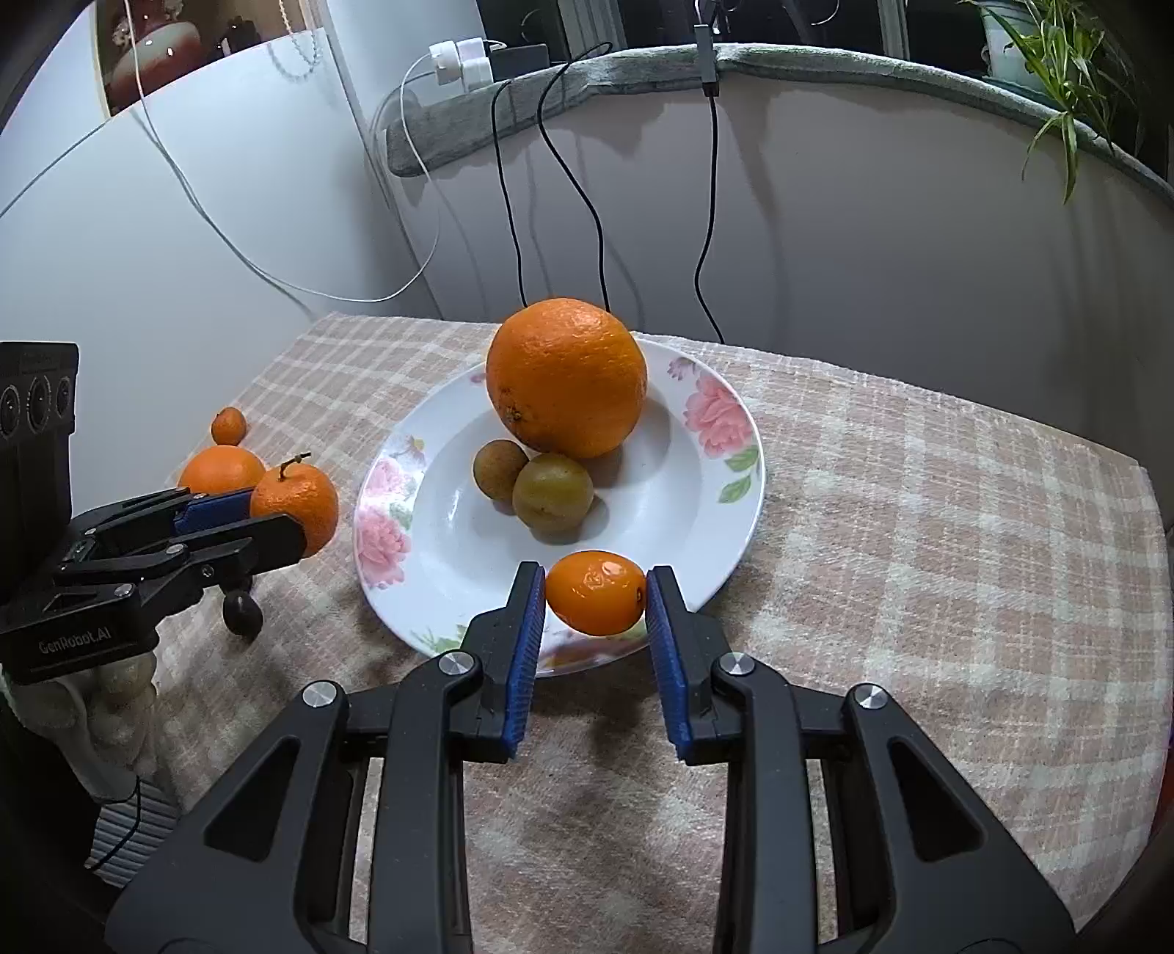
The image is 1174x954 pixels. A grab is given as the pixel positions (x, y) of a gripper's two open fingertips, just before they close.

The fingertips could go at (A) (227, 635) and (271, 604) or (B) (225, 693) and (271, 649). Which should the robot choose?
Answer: A

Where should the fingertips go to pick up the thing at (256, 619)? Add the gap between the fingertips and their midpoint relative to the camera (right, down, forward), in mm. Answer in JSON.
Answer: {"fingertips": [[232, 654], [266, 585]], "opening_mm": 47, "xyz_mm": [-191, 87, 188]}

